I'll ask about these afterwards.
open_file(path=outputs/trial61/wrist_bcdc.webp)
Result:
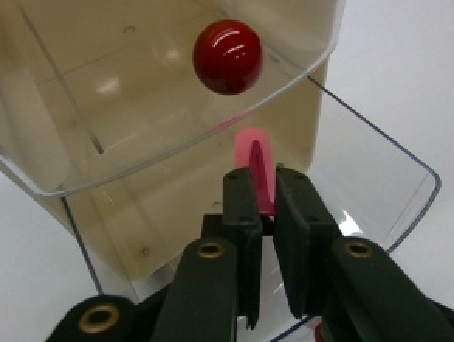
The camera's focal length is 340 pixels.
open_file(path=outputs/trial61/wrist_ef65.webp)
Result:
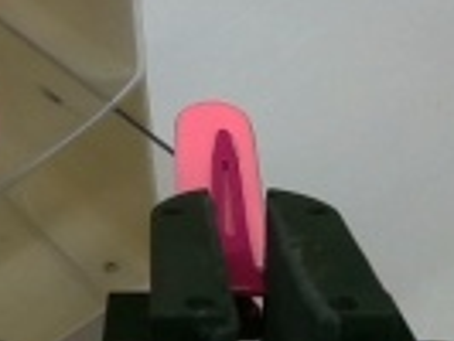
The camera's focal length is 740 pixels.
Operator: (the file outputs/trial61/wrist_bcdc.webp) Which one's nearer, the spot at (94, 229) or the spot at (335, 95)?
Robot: The spot at (94, 229)
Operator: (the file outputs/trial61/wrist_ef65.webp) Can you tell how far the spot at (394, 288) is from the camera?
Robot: 27.1 cm
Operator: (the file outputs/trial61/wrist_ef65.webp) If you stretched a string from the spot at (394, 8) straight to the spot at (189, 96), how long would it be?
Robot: 12.7 cm
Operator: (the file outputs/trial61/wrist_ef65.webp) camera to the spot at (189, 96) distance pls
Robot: 34.8 cm
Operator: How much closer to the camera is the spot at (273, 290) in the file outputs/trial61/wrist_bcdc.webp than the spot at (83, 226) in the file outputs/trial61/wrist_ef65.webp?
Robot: 8.8 cm
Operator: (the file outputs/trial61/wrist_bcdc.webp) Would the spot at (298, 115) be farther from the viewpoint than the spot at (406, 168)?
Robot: No
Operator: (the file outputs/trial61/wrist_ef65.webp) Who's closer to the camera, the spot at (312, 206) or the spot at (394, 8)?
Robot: The spot at (312, 206)
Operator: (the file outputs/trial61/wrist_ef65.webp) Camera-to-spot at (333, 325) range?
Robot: 7.6 cm
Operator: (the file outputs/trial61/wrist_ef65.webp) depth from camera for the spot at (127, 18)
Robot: 17.7 cm
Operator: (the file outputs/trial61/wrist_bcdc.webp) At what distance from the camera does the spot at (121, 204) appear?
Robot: 20.6 cm
